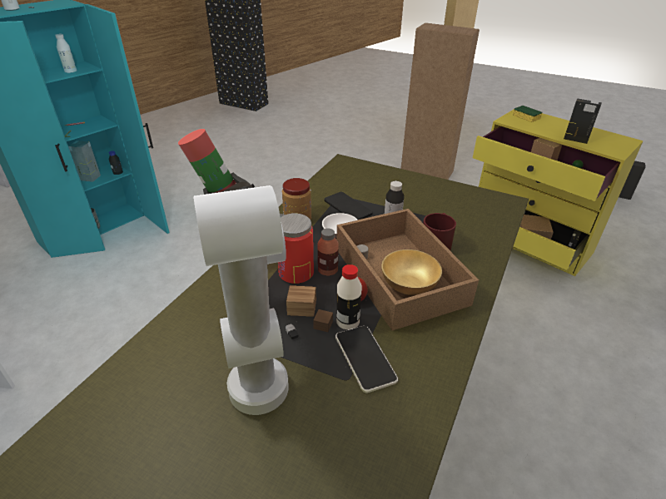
The depth of the spot at pixel (21, 253) is 7.7 feet.
The depth of the jar @ (296, 197) is 4.0 feet.
The depth of the spot at pixel (147, 209) is 8.3 feet.
The depth of the spot at pixel (394, 208) is 4.1 feet.
The depth of the bottle @ (328, 253) is 3.5 feet.
The depth of the block @ (323, 320) is 3.2 feet.
